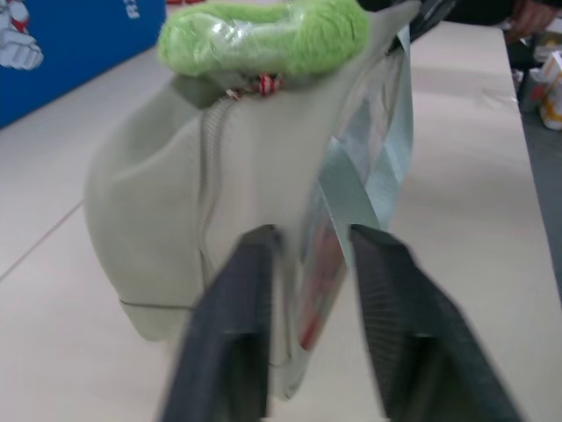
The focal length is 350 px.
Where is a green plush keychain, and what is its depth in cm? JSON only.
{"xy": [301, 37], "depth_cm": 12.0}
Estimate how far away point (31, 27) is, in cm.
35.9
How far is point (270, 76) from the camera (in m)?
0.126
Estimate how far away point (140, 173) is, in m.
0.141
